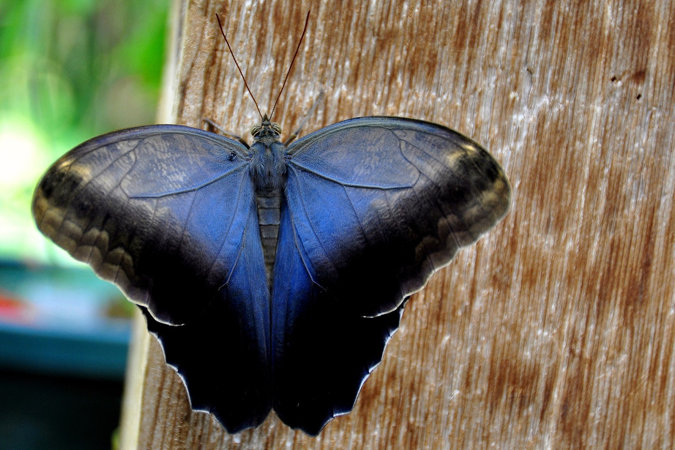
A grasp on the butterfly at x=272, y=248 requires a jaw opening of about 118 mm.
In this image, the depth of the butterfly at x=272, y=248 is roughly 230 mm.
